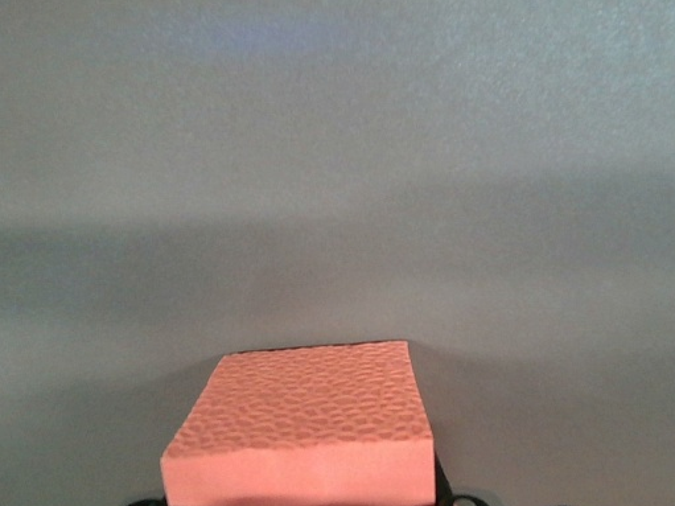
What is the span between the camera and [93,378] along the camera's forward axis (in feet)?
0.569

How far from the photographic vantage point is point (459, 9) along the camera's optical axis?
0.145 meters

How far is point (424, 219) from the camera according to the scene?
0.157m

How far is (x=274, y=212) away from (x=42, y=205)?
0.239 ft

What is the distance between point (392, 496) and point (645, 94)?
13.1cm

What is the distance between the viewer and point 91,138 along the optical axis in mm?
157

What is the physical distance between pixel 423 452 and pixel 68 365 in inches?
5.07

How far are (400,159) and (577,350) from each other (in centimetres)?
8.5

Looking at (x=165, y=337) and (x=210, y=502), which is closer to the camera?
(x=210, y=502)

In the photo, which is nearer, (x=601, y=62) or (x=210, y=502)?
(x=210, y=502)

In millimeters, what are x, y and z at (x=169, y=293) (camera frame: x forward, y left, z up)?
(166, 54, -13)

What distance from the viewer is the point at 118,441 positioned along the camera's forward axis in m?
0.178

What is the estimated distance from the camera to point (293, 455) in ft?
0.344

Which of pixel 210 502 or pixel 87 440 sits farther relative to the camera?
pixel 87 440

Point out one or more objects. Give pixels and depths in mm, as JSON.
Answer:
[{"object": "orange block", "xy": [301, 445], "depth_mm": 106}]

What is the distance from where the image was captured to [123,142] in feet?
0.514

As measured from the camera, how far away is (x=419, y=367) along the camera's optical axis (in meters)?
0.167

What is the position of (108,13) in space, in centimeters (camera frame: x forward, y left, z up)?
(14.9, 6.5, 6.8)
